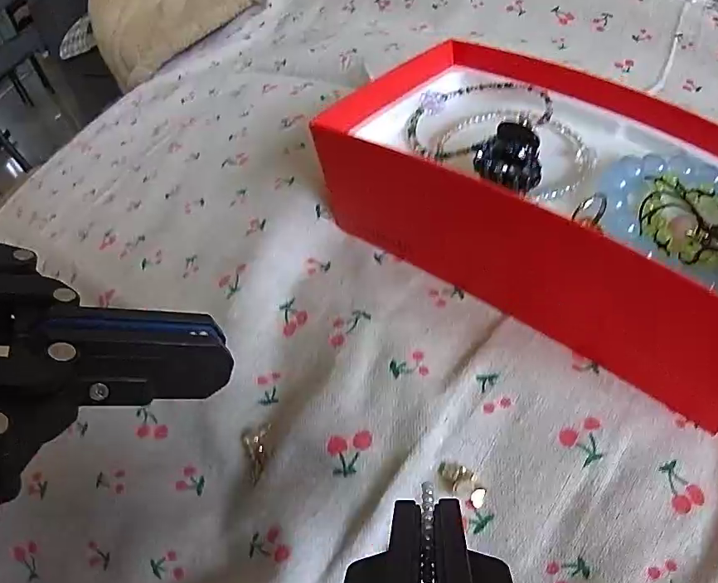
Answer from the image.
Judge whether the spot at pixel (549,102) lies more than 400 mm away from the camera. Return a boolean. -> False
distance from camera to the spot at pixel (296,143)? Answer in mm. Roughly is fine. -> 273
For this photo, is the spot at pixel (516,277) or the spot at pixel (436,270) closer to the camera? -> spot at pixel (516,277)
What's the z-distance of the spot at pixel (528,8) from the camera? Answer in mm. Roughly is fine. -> 325
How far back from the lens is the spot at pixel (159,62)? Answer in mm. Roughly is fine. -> 572
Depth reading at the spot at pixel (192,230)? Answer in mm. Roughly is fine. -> 252
